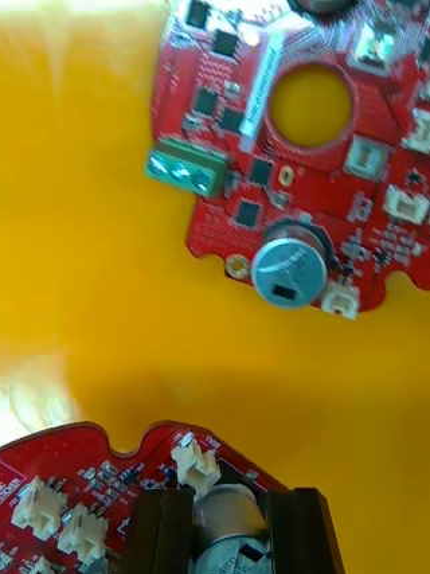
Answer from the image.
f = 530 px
Prompt: i need the depth for point (297, 292)
[inches]
Response: 4.5 inches.

Prompt: Say which is more distant from the camera: point (313, 234) or point (320, 395).
Response: Point (320, 395).

Prompt: What's the range from the camera to point (94, 448)? [inches]
Response: 4.4 inches.

